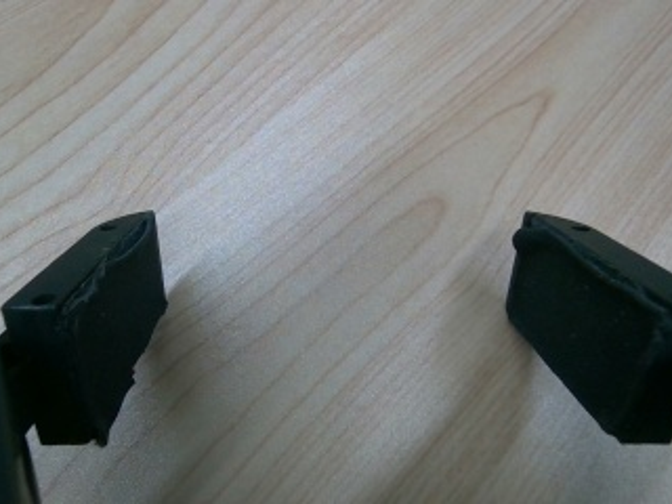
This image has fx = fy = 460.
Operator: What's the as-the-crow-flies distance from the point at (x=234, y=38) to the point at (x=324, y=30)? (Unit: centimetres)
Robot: Approximately 2.7 cm.
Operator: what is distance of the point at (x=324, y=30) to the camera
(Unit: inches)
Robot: Approximately 5.4 in.
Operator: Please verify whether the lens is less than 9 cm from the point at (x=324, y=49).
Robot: No.
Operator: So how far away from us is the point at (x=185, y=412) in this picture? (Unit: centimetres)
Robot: Approximately 9.2 cm.
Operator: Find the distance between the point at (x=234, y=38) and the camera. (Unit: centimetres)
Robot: Approximately 13.5 cm.
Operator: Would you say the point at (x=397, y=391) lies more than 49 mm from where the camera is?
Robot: Yes.
